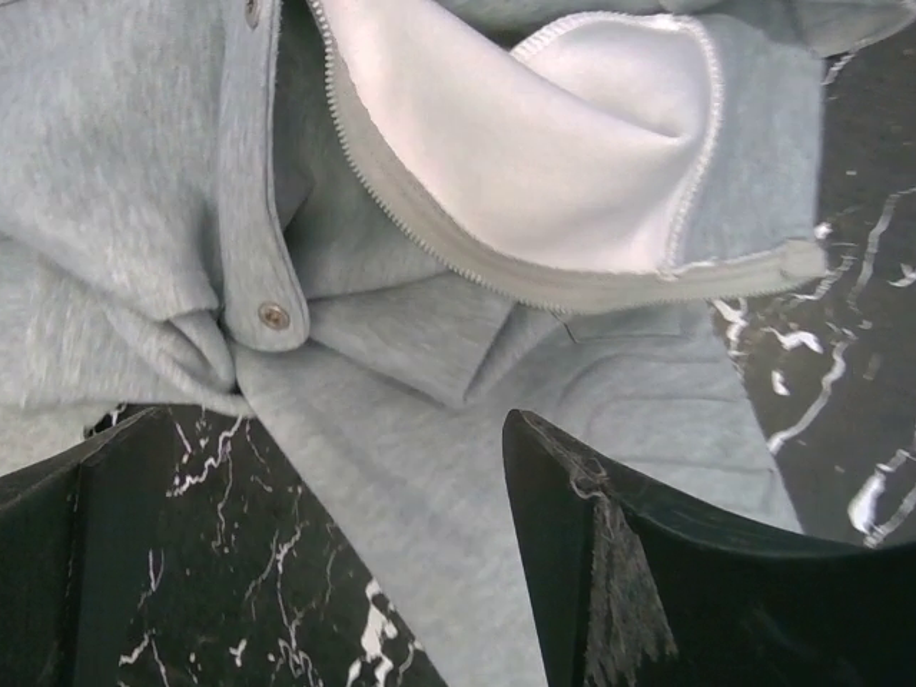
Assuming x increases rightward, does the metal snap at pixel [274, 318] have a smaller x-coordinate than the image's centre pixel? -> yes
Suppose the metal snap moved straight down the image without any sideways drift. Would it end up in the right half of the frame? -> no
